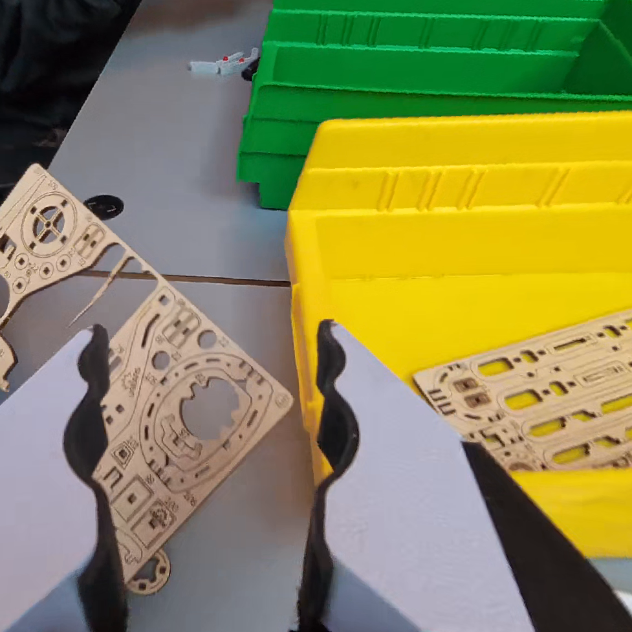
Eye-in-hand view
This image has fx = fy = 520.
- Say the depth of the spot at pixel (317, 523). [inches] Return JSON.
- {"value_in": 3.0}
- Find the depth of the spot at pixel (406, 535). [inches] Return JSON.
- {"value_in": 3.0}
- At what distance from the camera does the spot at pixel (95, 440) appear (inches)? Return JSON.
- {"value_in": 3.8}
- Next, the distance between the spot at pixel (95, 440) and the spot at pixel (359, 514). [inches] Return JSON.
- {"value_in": 2.2}
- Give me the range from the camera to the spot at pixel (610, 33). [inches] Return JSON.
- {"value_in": 20.1}
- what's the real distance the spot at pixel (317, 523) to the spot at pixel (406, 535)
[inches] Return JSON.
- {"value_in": 0.5}
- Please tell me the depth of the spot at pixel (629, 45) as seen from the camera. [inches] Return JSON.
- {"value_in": 19.1}
